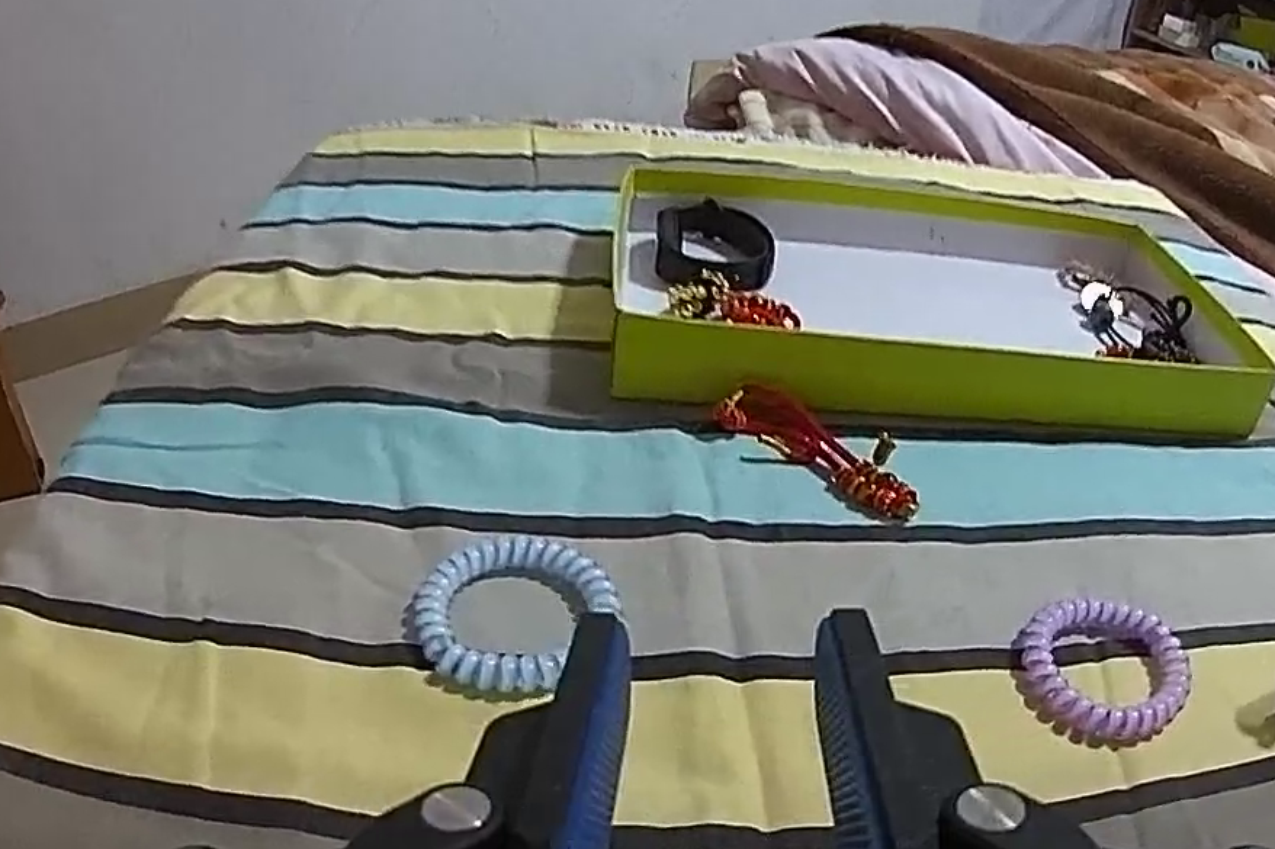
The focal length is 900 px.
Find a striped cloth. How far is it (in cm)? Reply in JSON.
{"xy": [186, 656], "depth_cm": 19.6}
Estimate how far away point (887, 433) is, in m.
0.316
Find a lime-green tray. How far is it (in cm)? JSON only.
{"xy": [661, 356], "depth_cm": 30.2}
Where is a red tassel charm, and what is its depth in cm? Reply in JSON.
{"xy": [767, 414], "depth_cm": 30.8}
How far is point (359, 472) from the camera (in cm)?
26.4
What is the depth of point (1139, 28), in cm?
221.8
